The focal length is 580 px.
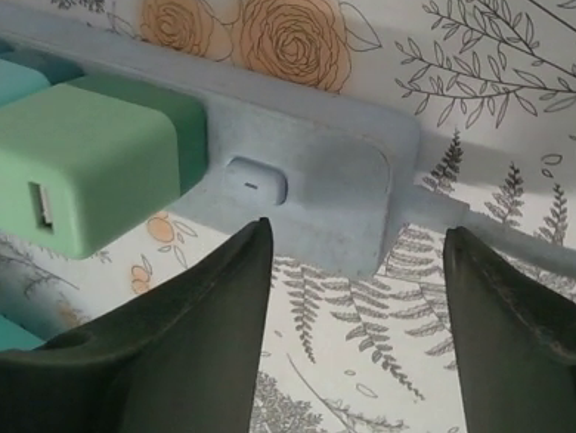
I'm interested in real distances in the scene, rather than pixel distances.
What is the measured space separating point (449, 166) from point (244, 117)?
0.06m

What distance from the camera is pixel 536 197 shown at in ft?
0.50

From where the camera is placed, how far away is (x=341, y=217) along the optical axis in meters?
0.15

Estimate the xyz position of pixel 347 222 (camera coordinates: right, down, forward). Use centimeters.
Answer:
(1.6, 0.1, 15.3)

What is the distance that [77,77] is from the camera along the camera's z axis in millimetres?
169

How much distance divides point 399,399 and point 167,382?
0.517 feet

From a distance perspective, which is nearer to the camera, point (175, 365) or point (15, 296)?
point (175, 365)

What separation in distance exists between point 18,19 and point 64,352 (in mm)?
164

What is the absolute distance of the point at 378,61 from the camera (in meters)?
0.16

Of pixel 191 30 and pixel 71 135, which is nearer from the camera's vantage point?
pixel 71 135

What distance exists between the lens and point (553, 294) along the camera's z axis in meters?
0.09

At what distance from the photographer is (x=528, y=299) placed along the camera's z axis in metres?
0.09

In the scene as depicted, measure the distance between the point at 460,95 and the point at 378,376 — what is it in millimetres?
112

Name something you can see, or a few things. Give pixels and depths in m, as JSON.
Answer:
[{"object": "green plug", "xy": [58, 179], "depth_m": 0.127}]

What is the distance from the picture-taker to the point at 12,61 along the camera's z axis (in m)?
0.17

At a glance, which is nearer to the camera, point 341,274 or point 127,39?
point 341,274

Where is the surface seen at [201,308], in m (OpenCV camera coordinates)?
(-0.013, 0.014, 0.094)

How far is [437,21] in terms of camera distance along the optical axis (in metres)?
0.14
